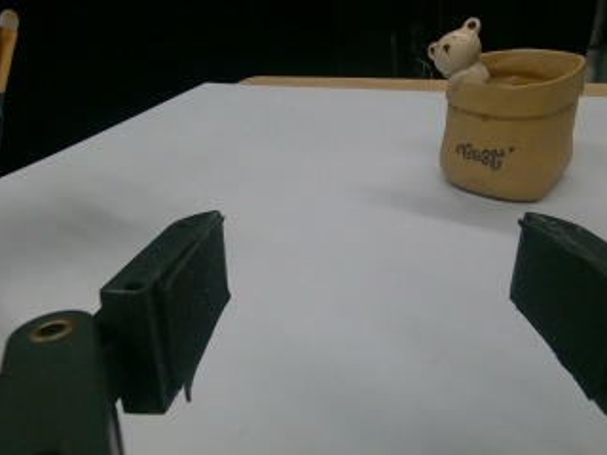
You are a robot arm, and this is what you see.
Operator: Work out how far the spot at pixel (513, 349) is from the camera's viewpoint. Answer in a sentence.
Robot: The spot at pixel (513, 349) sits about 17.4cm away.
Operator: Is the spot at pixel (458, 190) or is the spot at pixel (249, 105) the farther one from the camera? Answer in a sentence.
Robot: The spot at pixel (249, 105) is the farther one.
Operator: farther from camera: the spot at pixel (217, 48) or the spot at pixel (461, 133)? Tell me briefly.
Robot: The spot at pixel (217, 48), I'd say.
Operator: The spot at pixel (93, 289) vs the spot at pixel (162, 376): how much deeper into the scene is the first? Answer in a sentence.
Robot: The spot at pixel (93, 289) is 21.5cm farther back.
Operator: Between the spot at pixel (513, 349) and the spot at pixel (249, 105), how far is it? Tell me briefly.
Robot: About 46.1cm apart.
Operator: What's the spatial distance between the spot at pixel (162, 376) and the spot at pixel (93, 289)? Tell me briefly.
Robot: Roughly 24.5cm in a straight line.
